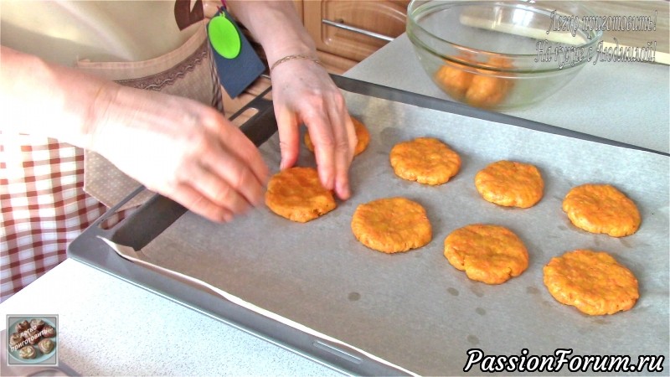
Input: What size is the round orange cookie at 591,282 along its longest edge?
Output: around 8.4 cm
